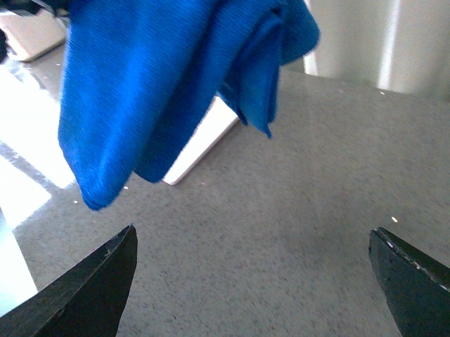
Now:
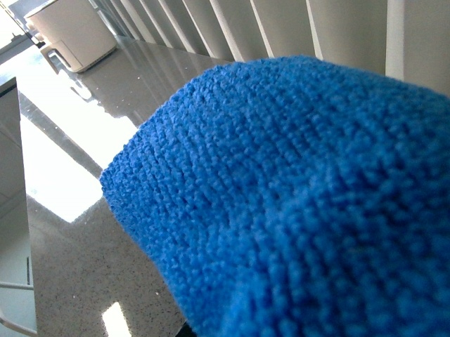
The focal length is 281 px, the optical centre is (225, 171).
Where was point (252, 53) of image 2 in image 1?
hidden
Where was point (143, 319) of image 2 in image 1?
hidden
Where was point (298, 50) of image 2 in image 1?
hidden
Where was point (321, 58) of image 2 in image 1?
hidden
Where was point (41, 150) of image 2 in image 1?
out of view
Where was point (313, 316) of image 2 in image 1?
on the gripper
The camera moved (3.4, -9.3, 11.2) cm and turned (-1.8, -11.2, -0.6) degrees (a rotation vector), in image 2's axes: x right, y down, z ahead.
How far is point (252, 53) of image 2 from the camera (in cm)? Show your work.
Match in image 1: hidden, so can't triangulate
Estimated depth: about 66.3 cm
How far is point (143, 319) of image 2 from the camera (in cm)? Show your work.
Match in image 1: hidden, so can't triangulate
Estimated depth: about 37.3 cm
